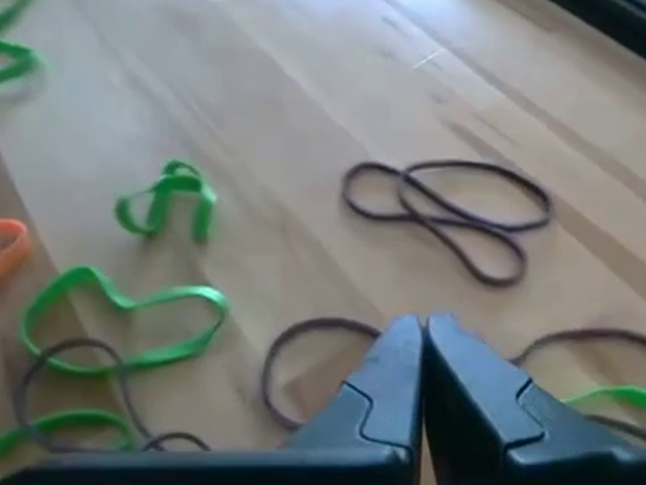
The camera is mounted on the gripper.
**Question:** how far behind pixel (x=571, y=467), depth-wise, is pixel (x=308, y=123)?
[a] 458 millimetres [b] 104 millimetres [c] 219 millimetres
**Answer:** c

**Question:** If I'm looking through this camera, how far away is pixel (x=547, y=320)?
[a] 397 millimetres [b] 195 millimetres
**Answer:** b

**Question:** Can you tell how far pixel (x=418, y=221) is from the camera?
[a] 223 millimetres [b] 118 millimetres
**Answer:** a

**Question:** What's the range from the camera to pixel (x=31, y=293)?
[a] 204 millimetres [b] 21 millimetres [c] 45 millimetres [d] 95 millimetres
**Answer:** a

